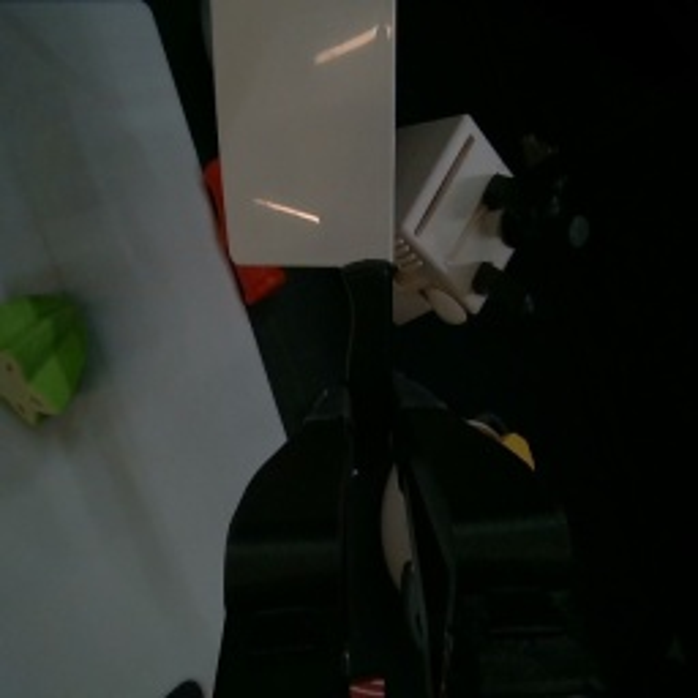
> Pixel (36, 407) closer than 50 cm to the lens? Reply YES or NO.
YES
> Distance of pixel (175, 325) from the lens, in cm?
26.4 cm
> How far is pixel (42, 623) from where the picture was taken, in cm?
21.3 cm
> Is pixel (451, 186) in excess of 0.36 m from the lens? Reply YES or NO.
NO
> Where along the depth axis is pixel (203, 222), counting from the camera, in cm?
27.8 cm
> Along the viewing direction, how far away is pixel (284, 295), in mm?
312 mm
